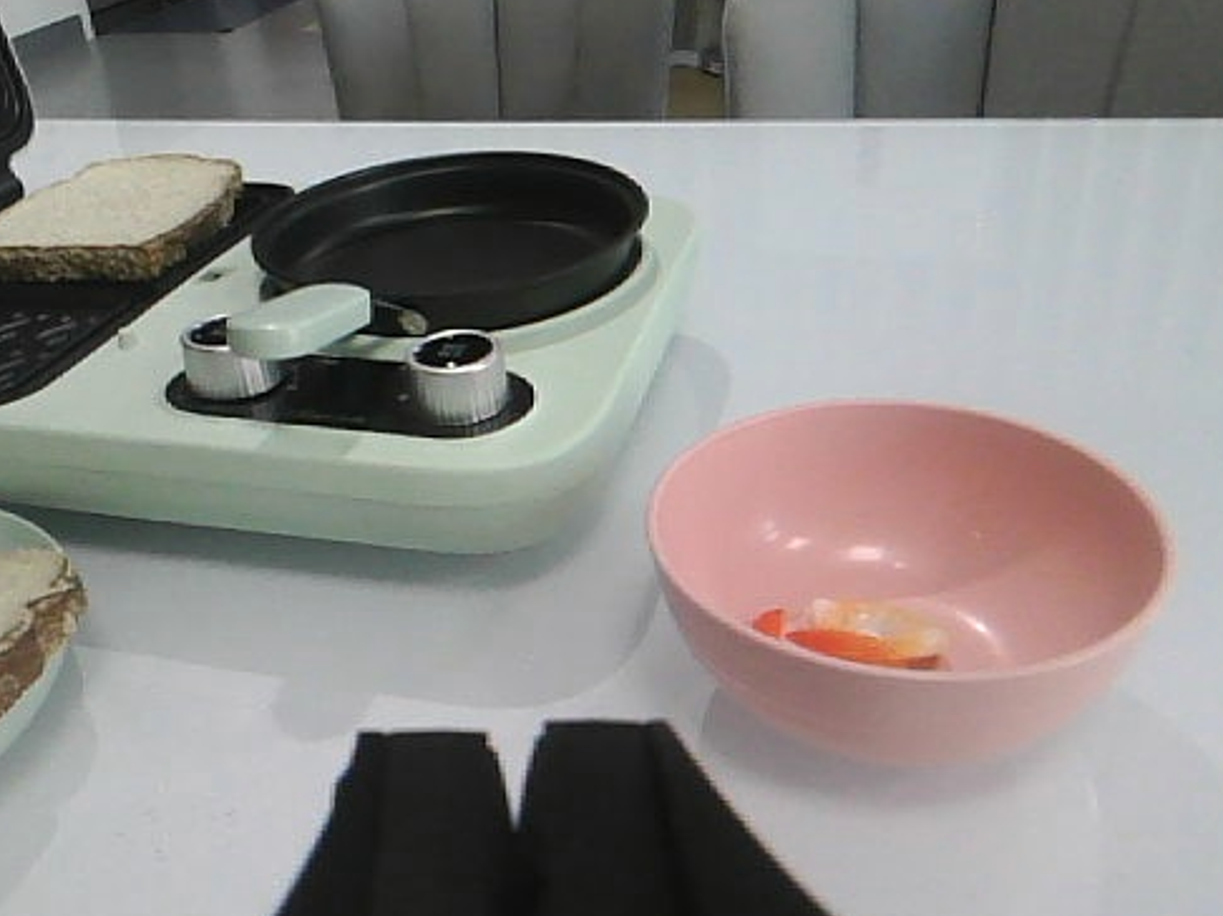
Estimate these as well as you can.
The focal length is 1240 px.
**How wide is the pink bowl from the gripper's point of view? Tell me briefly.**
I'd estimate 4.8 inches.

**How far is the pink bowl from where the picture was taken? Tell me briefly.**
Depth: 14.9 inches.

